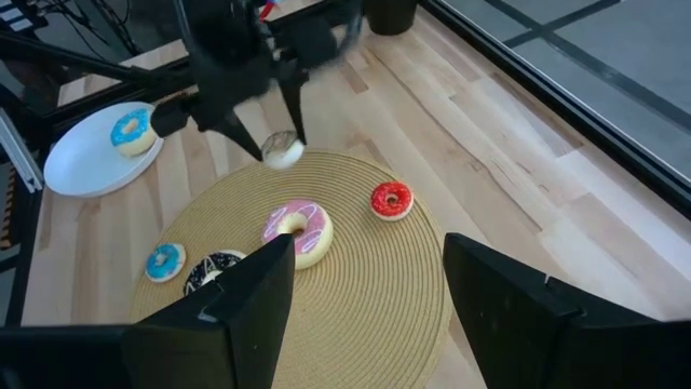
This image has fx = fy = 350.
sideways offset of the tiny red donut @ (392, 200) from fingertips ... 0.045 m to the right
sideways offset of the cream donut @ (300, 215) from fingertips ... 0.061 m to the left
forward distance from the fingertips along the tool axis to the tiny red donut @ (392, 200) ... 0.285 m
fingertips to the cream donut @ (300, 215) along approach axis ... 0.273 m
